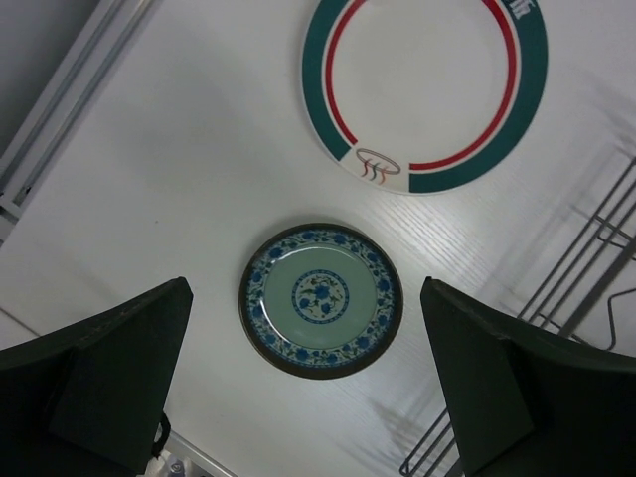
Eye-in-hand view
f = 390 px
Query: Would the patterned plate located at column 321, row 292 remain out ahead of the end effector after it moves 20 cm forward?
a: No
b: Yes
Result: a
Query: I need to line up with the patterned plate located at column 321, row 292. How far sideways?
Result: Right: 0.7 cm.
